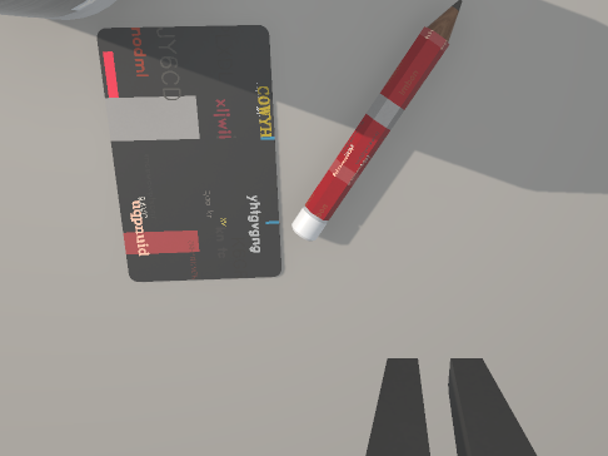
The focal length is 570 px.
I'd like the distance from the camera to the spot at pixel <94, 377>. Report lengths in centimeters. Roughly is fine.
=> 22
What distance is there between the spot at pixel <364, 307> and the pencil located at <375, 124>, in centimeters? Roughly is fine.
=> 7
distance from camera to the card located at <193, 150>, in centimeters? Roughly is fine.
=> 19
